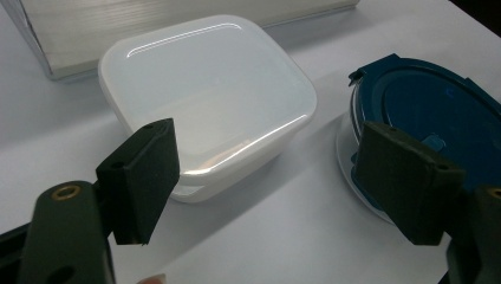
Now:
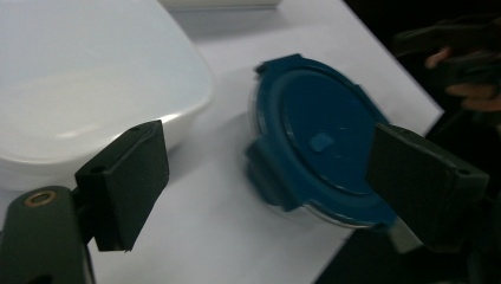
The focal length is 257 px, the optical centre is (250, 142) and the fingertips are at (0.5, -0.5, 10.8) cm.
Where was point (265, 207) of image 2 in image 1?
[367, 212]
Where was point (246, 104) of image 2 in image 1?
[347, 113]
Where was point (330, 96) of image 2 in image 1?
[437, 95]
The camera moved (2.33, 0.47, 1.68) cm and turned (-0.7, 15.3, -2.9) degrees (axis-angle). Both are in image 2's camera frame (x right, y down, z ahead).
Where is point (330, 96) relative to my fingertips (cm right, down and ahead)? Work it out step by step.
Match in image 1: (437, 95)
Lens distortion: small, but the point shifts too little to triangulate reliably
Depth by eye ≈ 22.1 cm
Right of the camera = (x - centre x) * depth / focal length = (330 - 250) * 22.1 / 257 = 6.9 cm
Down from the camera = (y - centre y) * depth / focal length = (96 - 142) * 22.1 / 257 = -4.0 cm
Offset = (right, down, depth) - fingertips = (6.9, -4.0, 22.1) - (0.5, -0.5, 10.8) = (6.4, -3.5, 11.3) cm
Between the fingers? no
